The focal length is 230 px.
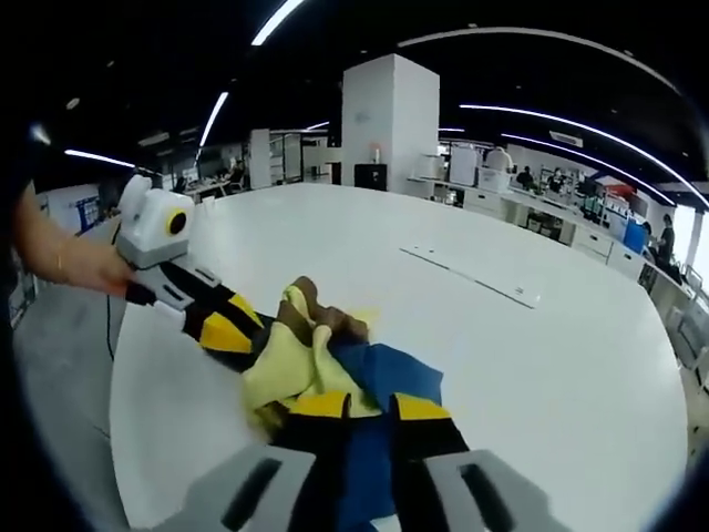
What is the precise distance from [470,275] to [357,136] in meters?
3.001

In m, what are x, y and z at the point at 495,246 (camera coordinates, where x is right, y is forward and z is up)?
(0.343, 0.543, 0.101)

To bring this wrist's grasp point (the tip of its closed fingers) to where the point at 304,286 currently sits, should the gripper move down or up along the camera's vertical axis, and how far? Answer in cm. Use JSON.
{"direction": "up", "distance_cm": 5.4}

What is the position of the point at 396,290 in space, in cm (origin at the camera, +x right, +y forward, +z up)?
(4.6, 34.7, -0.9)

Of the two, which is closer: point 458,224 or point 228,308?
point 228,308

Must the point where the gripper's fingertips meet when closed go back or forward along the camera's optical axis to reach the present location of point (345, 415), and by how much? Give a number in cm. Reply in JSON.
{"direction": "back", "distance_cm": 4.3}

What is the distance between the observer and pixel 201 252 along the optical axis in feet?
1.590

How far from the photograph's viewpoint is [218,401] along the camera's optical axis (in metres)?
0.167

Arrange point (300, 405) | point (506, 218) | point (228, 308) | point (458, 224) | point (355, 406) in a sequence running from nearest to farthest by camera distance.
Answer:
point (300, 405) < point (355, 406) < point (228, 308) < point (458, 224) < point (506, 218)

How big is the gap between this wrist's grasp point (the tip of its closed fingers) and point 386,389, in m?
0.013

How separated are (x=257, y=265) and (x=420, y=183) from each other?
2.858 m

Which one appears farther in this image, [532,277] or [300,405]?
[532,277]

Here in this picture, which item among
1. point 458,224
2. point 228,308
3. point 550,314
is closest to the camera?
point 228,308

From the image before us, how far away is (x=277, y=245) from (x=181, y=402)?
0.406 metres

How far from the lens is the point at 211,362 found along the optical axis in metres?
0.207

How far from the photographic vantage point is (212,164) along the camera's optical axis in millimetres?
4746

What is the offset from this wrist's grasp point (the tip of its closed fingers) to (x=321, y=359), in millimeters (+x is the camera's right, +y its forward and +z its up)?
(-39, 16, 7)

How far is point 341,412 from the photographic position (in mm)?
85

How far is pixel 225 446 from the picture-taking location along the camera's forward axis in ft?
0.427

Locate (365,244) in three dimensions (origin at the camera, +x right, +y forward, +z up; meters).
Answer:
(0.000, 0.511, 0.089)

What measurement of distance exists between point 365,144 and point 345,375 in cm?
310.5

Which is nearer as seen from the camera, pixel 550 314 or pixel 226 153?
pixel 550 314

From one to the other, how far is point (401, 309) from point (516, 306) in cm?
19.2

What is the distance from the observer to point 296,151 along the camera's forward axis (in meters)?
5.582

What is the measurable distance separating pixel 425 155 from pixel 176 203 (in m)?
2.653

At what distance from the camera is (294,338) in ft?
0.488

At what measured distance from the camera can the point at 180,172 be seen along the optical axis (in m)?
4.261
